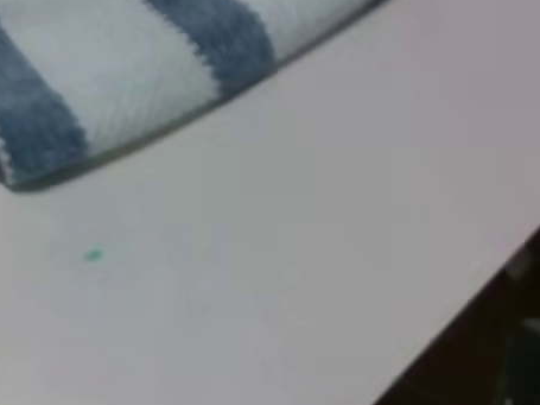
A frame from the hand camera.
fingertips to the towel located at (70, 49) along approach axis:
13.9 inches
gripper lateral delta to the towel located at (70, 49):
2.5 inches left
